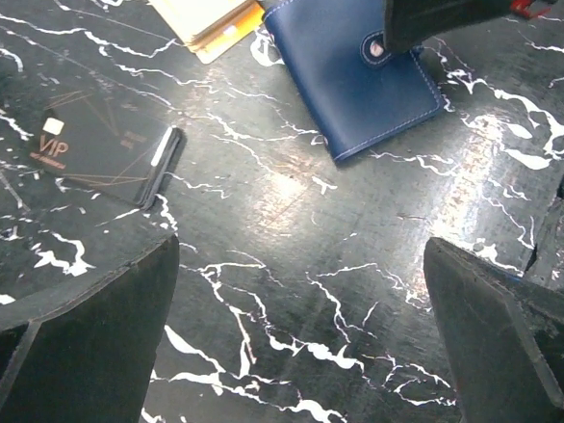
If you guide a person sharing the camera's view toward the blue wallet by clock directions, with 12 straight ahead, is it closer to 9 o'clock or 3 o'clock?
3 o'clock
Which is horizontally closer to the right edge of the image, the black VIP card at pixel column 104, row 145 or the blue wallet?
the blue wallet
